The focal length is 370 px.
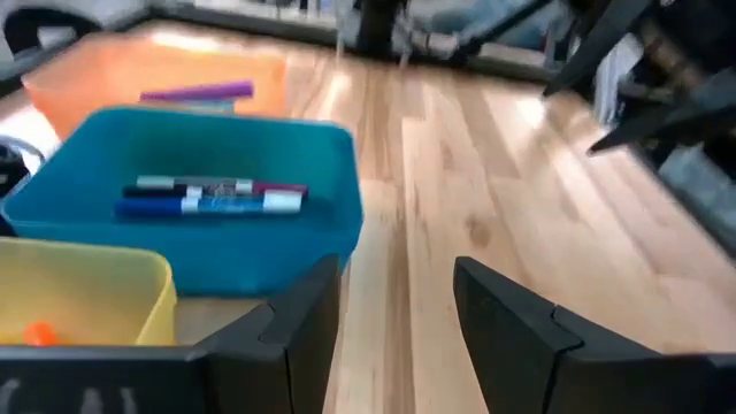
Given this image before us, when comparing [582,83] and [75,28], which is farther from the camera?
[582,83]

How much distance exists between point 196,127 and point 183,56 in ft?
0.498

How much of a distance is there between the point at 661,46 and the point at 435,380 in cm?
24.9

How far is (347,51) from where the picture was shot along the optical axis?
0.632 meters

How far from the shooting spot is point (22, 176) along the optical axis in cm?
25.2

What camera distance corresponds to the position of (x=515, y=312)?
0.238 feet

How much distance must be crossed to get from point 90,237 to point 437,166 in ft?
1.022

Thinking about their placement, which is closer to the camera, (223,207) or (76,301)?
(76,301)

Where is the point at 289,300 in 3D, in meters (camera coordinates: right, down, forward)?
(-0.016, 0.018, 0.074)

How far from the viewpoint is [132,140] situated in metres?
0.285

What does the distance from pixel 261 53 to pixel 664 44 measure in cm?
51.3

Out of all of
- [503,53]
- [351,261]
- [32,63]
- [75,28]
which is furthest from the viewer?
[503,53]

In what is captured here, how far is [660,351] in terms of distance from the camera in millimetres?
262

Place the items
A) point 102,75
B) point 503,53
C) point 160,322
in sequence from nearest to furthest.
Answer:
point 160,322 → point 102,75 → point 503,53

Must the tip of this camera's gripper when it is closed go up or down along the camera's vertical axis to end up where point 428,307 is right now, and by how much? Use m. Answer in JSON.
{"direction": "down", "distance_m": 0.049}

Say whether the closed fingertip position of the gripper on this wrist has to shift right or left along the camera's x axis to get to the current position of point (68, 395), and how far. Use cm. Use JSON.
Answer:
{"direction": "left", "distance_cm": 3.9}

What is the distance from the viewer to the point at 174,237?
7.71 inches

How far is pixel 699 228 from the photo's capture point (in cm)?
39.2

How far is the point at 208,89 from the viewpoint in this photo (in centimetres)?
38.7

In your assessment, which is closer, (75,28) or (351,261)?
(351,261)

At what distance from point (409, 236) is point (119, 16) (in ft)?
1.855

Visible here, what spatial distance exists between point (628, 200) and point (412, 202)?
257 mm

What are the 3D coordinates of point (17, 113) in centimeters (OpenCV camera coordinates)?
(-34.3, -9.4, 35.9)

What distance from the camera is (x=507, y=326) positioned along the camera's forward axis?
75mm

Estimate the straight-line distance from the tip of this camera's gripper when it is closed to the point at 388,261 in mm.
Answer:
180

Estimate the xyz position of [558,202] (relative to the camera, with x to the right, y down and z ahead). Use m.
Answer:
(0.196, -0.007, 0.387)

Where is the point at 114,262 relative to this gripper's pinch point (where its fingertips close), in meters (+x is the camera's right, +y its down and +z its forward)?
(-0.135, 0.007, 0.071)
